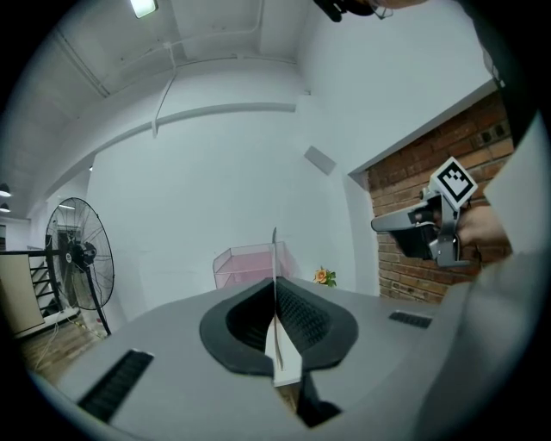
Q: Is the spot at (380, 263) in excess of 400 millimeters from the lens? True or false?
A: True
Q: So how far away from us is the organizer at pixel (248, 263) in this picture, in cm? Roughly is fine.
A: About 72 centimeters from the camera.
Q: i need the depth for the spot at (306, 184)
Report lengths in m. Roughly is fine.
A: It's about 0.88 meters away.
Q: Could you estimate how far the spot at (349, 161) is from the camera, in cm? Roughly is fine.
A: I'd estimate 72 centimeters.
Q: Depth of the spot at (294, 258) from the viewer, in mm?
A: The camera is 804 millimeters from the spot at (294, 258).
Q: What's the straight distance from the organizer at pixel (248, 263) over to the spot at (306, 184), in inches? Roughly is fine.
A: Best guess: 25 inches.
